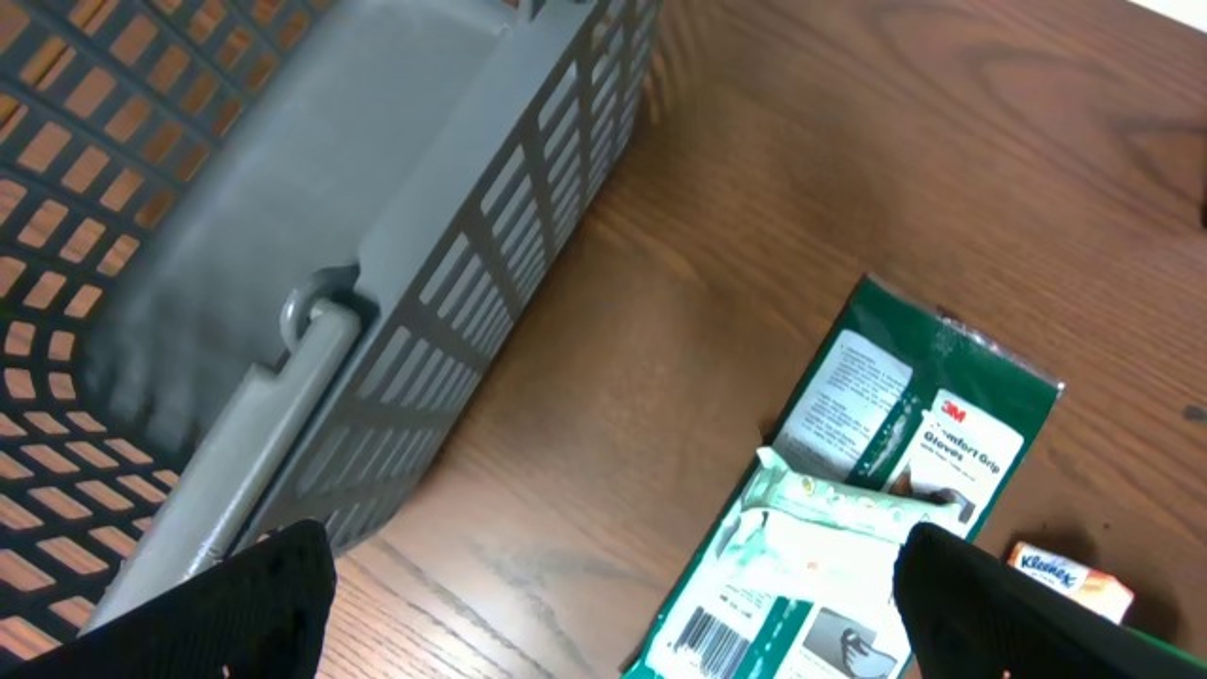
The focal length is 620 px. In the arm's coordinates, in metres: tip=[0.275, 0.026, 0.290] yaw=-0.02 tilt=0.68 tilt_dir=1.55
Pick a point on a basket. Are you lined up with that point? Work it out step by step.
Basket: at (304, 172)
Going straight down, the gripper lands at: (603, 496)
Offset right in the image ≈ -0.201 m
Offset up in the image ≈ 0.207 m
Image right, in the arm's axes = (cos(yaw), sin(yaw)) = (cos(-0.02), sin(-0.02)) = (1.000, -0.020)
Image up, in the arm's axes = (-sin(yaw), cos(yaw)) = (0.020, 1.000)
Move = offset right × image right + offset up × image up = -0.201 × (1.000, -0.020) + 0.207 × (0.020, 1.000) = (-0.197, 0.211) m
Goal = tip + move = (0.275, 0.026) + (-0.197, 0.211) = (0.078, 0.237) m
Length of the move = √((-0.197)² + 0.211²) = 0.289 m
Lined up (within 0.02 m)? 0.289 ≥ 0.02, so no
